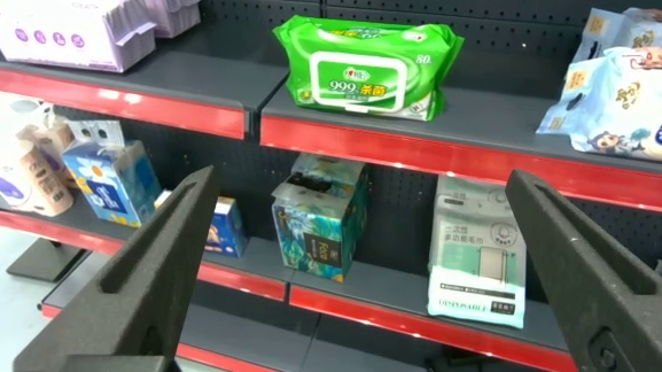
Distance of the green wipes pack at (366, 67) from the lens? That's 43.6 cm.
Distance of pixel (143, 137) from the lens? That's 87.9 cm.
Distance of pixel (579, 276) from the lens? That's 8.8 cm.
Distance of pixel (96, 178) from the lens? That's 75.9 cm.
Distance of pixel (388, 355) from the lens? That's 98.3 cm.
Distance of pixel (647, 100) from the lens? That's 37.5 cm.
